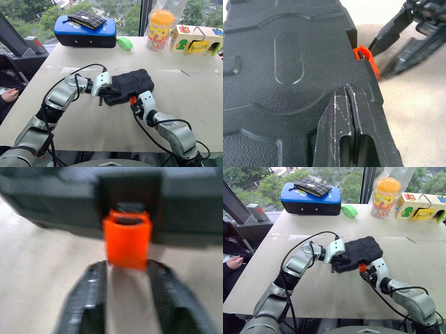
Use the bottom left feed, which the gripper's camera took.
camera to the orange latch @ x=127, y=238 distance pls Answer: about 0.079 m
0.06 m wide hole, the orange latch @ x=127, y=238 pass or not Answer: yes
